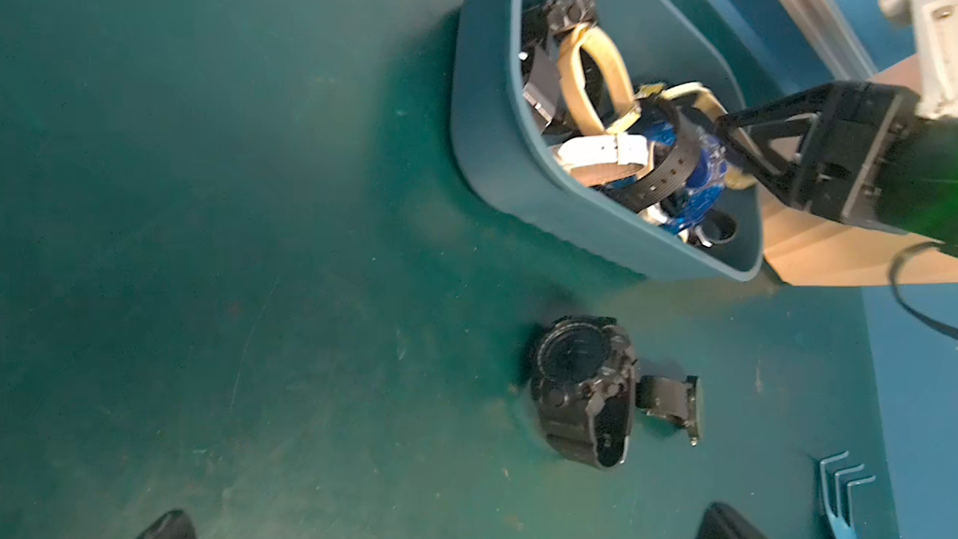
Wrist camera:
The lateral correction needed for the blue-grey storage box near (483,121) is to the right.
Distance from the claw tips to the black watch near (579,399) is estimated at 0.157 metres.
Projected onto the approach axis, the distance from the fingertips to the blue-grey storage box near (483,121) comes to 0.171 metres.
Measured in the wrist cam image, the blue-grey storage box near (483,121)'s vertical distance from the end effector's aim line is 0.018 metres up.
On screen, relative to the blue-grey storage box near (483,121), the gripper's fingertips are lower.
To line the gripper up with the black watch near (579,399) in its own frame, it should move 0.062 metres right and 0.091 metres down.
